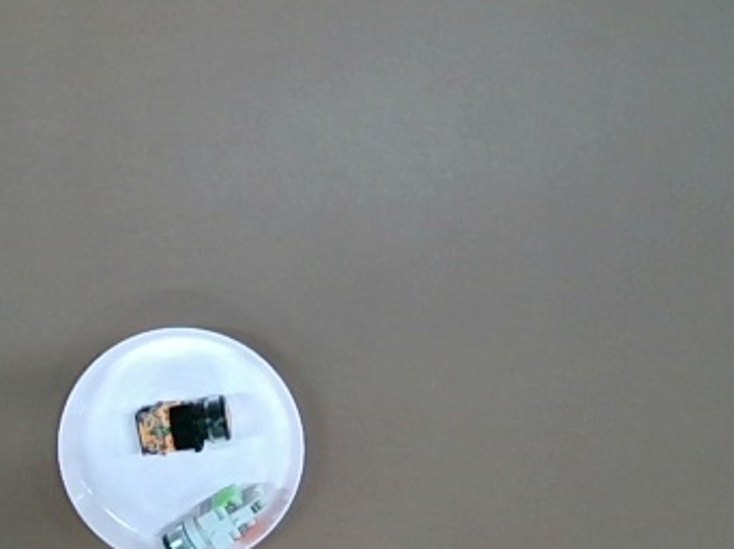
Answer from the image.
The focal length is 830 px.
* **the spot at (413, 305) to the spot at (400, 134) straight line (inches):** 5.0
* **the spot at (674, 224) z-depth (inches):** 26.2
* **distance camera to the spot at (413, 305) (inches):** 25.2
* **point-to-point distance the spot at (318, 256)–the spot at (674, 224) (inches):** 10.6
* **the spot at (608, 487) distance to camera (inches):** 26.4
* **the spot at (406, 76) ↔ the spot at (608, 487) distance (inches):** 13.9
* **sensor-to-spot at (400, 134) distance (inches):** 24.9
